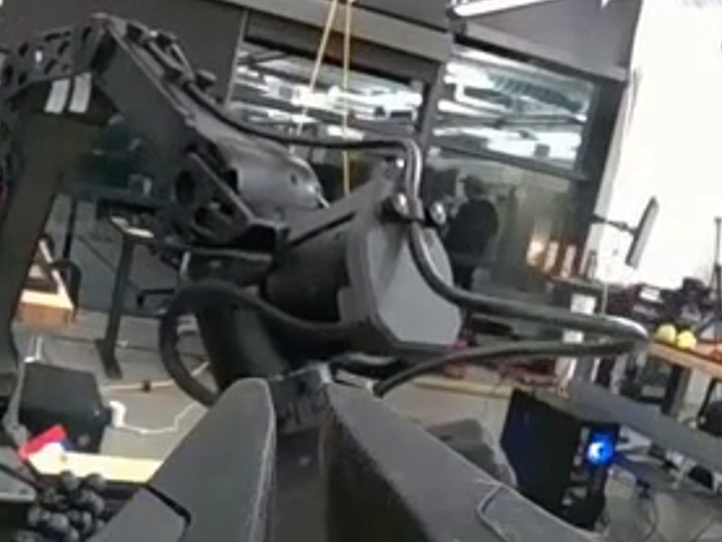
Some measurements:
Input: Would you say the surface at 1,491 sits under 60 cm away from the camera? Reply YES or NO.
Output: NO
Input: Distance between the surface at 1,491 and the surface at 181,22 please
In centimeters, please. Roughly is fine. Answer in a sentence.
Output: The segment joining the surface at 1,491 and the surface at 181,22 has a length of 427 cm.
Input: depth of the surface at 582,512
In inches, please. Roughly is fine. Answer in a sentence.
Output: Seen from the camera, the surface at 582,512 lies at a depth of 146 in.
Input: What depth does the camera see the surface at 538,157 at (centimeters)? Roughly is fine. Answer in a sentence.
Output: Along the camera's viewing axis, the surface at 538,157 is 538 cm out.
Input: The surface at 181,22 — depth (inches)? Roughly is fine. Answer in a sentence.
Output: The camera is separated from the surface at 181,22 by 182 in.
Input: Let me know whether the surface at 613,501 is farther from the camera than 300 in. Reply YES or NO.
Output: NO
